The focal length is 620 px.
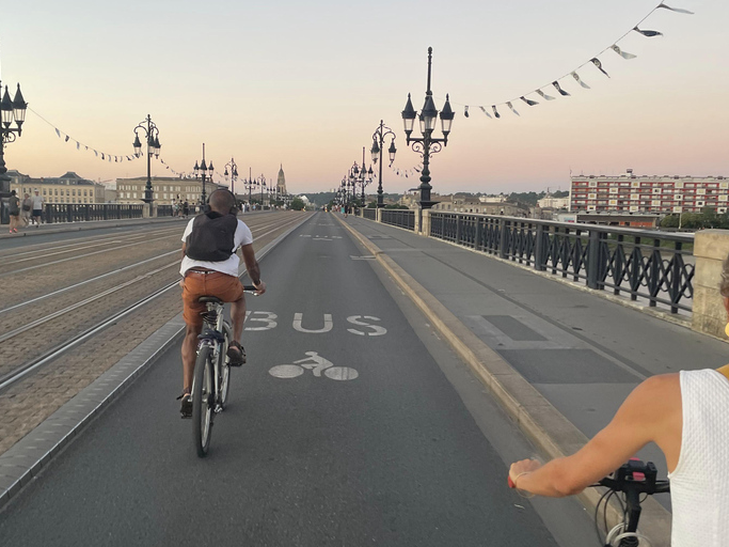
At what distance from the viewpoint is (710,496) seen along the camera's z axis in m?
1.34

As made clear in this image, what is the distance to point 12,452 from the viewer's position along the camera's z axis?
3.78 meters

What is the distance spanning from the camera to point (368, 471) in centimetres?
379

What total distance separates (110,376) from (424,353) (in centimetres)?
324

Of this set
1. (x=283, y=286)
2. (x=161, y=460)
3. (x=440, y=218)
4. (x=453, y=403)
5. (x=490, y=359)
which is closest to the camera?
(x=161, y=460)

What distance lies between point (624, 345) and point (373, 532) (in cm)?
473

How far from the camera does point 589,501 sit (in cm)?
338

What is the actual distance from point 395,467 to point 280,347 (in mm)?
3333

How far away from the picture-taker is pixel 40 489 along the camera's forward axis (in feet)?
11.2

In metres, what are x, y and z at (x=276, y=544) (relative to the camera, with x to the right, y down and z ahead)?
(-0.41, 1.28, 2.94)

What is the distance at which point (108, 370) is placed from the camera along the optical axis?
5677 millimetres

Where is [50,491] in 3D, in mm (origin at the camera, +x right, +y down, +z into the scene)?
(-1723, 1198, 3390)

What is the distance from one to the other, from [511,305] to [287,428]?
19.1 feet

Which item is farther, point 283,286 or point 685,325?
point 283,286

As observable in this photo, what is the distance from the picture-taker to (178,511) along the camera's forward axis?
323cm

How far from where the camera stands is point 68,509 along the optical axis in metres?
3.21

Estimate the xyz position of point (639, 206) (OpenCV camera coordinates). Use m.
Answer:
(12.53, -3.04, 28.55)

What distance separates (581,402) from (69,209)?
135ft

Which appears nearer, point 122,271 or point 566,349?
point 566,349

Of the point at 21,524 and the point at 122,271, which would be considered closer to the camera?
the point at 21,524

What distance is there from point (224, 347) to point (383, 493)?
71.2 inches

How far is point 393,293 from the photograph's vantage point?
11.5 m

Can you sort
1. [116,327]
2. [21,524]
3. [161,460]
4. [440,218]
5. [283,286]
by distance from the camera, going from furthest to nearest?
[440,218]
[283,286]
[116,327]
[161,460]
[21,524]
